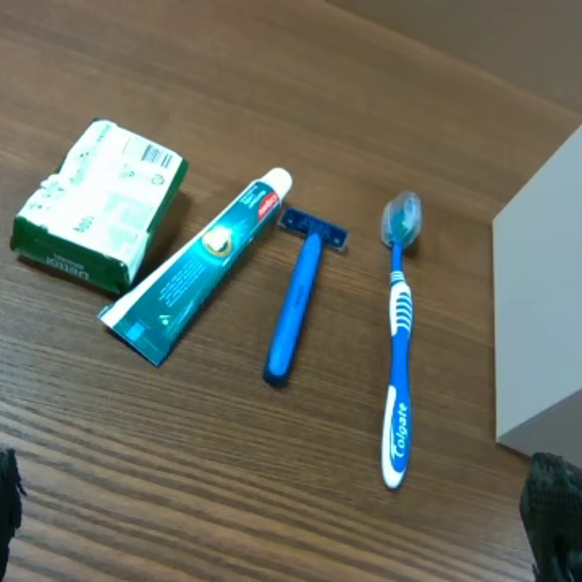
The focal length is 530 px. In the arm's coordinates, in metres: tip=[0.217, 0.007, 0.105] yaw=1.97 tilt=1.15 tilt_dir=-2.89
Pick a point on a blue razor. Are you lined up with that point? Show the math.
Blue razor: at (322, 233)
Where the gripper would land if lowered vertically: below the picture
Gap right in the picture ≈ 0.066 m
Gap up in the picture ≈ 0.188 m
Picture right, in the arm's axes = (cos(yaw), sin(yaw)) = (cos(1.97), sin(1.97)) = (-0.389, 0.921)
Picture up, in the arm's axes = (-sin(yaw), cos(yaw)) = (-0.921, -0.389)
Move = gap right × picture right + gap up × picture up = 0.066 × (-0.389, 0.921) + 0.188 × (-0.921, -0.389) = (-0.199, -0.012) m
Target = tip + move = (0.217, 0.007) + (-0.199, -0.012) = (0.018, -0.005) m
Length of the move = √((-0.199)² + (-0.012)²) = 0.199 m
Lined up (within 0.02 m)? 0.199 ≥ 0.02, so no
